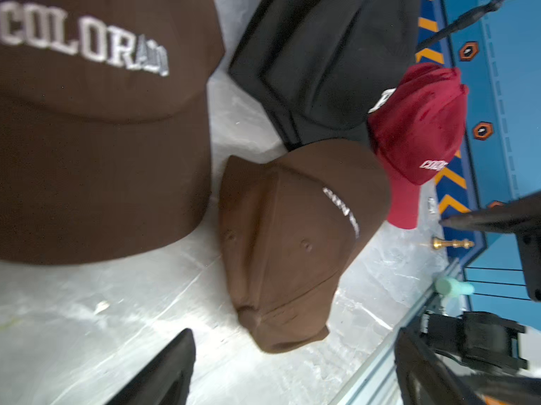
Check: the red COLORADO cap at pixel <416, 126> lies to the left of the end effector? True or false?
False.

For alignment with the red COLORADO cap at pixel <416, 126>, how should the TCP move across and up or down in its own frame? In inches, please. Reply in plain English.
The in-plane displacement from the gripper axis to the red COLORADO cap at pixel <416, 126> amounts to 6.8 inches to the right and 1.2 inches up.

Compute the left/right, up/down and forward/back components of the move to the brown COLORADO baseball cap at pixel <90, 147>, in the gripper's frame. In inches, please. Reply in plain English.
In the gripper frame, the offset from the fingertips to the brown COLORADO baseball cap at pixel <90, 147> is 4.7 inches to the left, 2.2 inches up and 2.9 inches forward.

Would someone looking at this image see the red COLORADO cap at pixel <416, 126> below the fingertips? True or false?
False.

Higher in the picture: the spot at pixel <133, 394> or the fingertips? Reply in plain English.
In the picture, the fingertips appear higher than the spot at pixel <133, 394>.

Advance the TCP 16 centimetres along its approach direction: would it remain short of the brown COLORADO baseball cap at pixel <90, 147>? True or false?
False.

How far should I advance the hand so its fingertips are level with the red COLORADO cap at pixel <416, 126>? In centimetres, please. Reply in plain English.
The remaining forward travel before the fingers are even with the red COLORADO cap at pixel <416, 126> is 29.2 centimetres.

